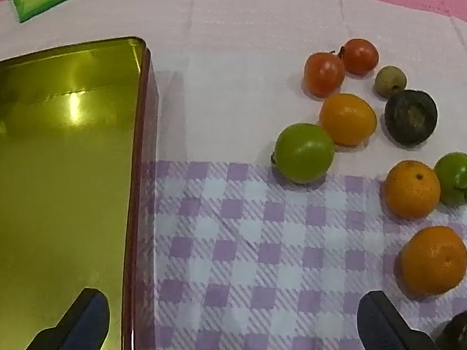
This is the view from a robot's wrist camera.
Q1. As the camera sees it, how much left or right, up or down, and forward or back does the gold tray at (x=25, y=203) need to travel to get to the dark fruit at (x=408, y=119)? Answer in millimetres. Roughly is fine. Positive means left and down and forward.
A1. -265, -58, 10

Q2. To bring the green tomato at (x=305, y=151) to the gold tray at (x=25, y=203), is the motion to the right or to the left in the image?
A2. left

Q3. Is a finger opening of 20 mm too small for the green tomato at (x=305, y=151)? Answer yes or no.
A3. yes

